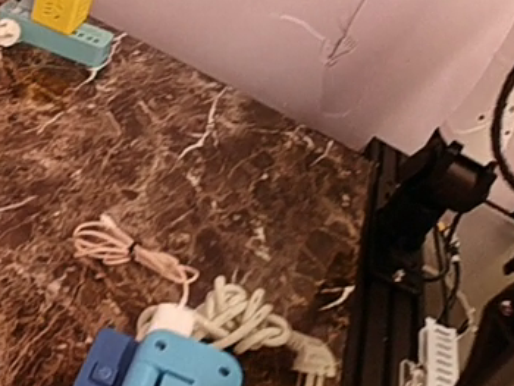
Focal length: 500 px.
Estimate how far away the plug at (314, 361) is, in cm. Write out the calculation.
Physical size ~ 3.4 cm
Edges: (292, 365), (334, 358)
Size in the image = sqrt((334 - 292)**2 + (365 - 358)**2) = 43 px
Distance = focal length * physical size / size in the image = 500 * 3.4 / 43 = 39.5 cm
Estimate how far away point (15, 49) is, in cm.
51.8
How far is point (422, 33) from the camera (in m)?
0.70
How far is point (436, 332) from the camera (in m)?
0.52
